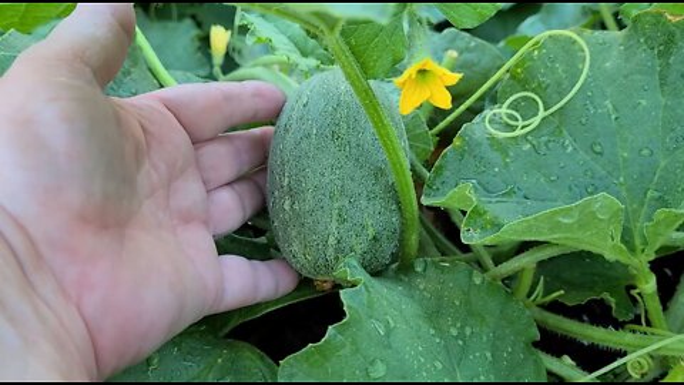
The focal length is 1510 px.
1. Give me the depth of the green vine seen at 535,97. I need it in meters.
approximately 0.769 meters
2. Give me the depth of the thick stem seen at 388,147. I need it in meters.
approximately 0.708 meters
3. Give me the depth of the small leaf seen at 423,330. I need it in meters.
approximately 0.691 meters
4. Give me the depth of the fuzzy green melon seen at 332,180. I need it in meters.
approximately 0.726 meters
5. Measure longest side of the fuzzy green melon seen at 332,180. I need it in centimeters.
approximately 9.9 centimeters
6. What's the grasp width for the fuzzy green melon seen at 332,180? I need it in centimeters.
approximately 6.0 centimeters
